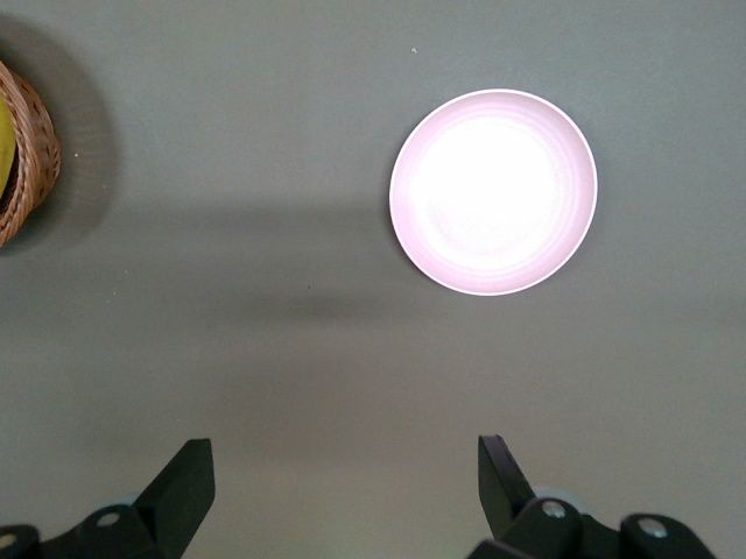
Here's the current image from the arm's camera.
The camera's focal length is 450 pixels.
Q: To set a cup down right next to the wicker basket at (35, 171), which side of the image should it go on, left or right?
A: left
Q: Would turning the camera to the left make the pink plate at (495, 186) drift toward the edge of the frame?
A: yes
